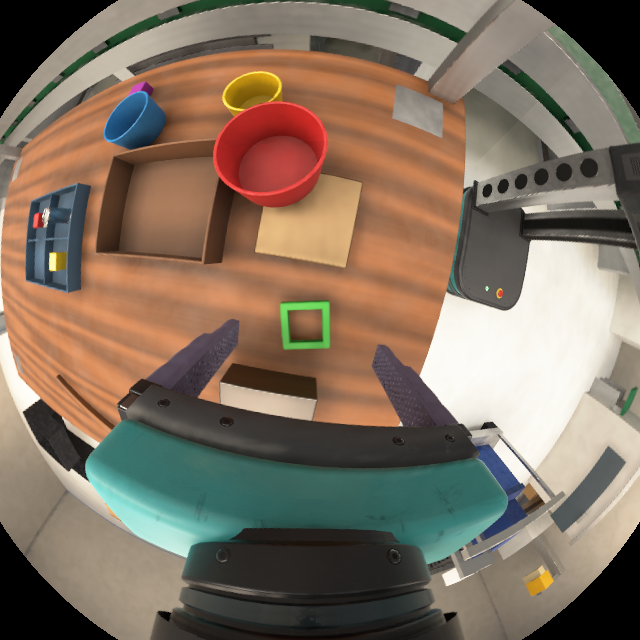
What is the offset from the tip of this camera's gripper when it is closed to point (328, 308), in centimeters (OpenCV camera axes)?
(2.0, -3.4, 1.9)

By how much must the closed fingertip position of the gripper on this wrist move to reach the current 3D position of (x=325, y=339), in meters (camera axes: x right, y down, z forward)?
(0.017, -0.003, 0.028)

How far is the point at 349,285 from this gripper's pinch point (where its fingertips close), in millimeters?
75

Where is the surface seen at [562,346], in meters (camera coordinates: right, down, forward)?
(2.350, 0.257, 1.296)

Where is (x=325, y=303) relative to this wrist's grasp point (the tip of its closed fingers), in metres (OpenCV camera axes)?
(0.017, -0.039, 0.018)

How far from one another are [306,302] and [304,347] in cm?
4.7

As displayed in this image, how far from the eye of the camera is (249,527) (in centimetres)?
3.2

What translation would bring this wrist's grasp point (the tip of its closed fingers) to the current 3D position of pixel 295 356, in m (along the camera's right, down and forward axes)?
(-0.016, 0.018, 0.042)

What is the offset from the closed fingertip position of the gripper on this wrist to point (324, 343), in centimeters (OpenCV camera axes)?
(1.6, 0.2, 2.9)

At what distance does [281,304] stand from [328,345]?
0.064 meters

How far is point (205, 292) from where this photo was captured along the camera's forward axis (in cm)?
22.5

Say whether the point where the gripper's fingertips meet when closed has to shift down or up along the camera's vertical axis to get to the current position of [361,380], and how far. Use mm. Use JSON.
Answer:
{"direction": "down", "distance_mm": 49}

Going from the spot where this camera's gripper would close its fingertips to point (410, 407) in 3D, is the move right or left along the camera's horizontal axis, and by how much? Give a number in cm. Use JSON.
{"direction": "right", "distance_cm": 6.8}

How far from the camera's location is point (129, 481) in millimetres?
30

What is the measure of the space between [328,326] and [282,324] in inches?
1.84

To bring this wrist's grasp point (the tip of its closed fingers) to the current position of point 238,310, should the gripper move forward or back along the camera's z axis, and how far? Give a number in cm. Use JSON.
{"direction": "forward", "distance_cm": 2.6}

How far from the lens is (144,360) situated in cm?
24.4

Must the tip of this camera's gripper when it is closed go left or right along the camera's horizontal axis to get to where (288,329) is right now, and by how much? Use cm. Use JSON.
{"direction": "left", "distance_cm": 2.1}

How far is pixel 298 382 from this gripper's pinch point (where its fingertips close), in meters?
0.056

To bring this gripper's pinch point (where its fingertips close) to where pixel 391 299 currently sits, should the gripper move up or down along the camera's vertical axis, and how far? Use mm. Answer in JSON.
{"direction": "up", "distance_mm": 45}
